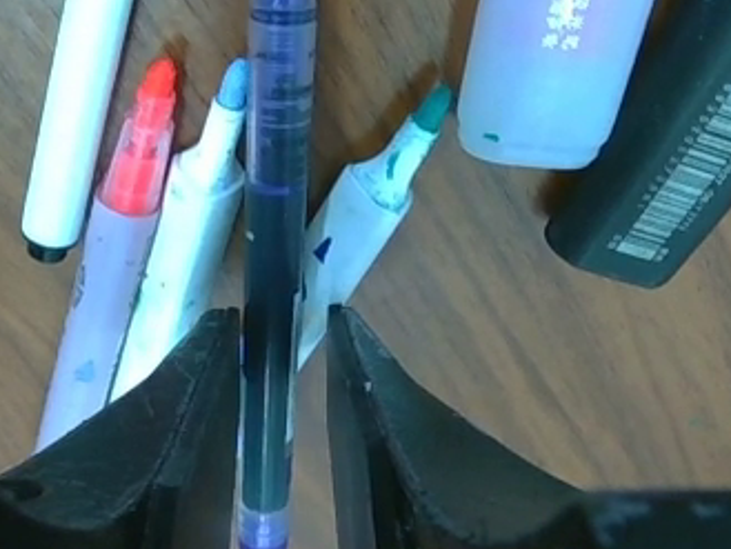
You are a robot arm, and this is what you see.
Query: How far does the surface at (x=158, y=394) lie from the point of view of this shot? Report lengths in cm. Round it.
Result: 10 cm
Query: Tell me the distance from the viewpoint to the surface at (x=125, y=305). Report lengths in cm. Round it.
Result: 15 cm
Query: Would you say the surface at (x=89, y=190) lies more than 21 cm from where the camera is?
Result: no
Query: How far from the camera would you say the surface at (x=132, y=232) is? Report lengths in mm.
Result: 142 mm
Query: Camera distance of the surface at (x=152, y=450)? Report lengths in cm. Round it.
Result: 8 cm
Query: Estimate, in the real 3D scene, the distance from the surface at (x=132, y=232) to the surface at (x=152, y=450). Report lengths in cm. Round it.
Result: 6 cm
